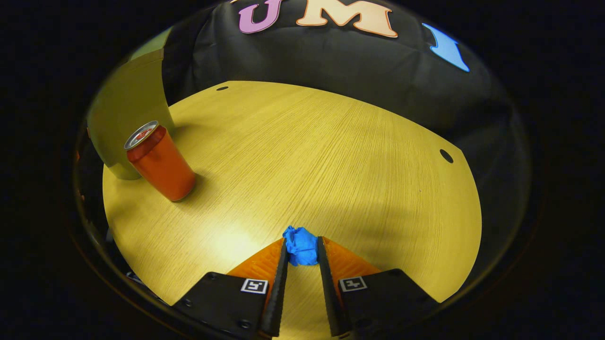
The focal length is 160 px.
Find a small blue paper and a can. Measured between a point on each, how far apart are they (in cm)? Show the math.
Small blue paper: pixel (301, 240), depth: about 13.0 cm
Can: pixel (164, 177), depth: about 12.5 cm
Gap in the image plane: about 16.6 cm
Depth gap = 13.0 - 12.5 = 0.5 cm
Straight-line distance = sqrt(gap in the image plane^2 + depth gap^2) = sqrt(16.6^2 + 0.5^2) = 16.6 cm
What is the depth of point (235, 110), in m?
0.334
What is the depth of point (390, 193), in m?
0.188
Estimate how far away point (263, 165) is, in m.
0.216
